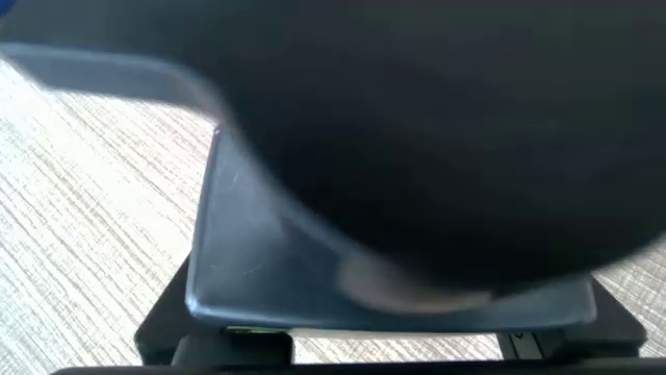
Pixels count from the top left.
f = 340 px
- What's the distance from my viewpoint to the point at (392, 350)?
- Roughly 14.4 centimeters
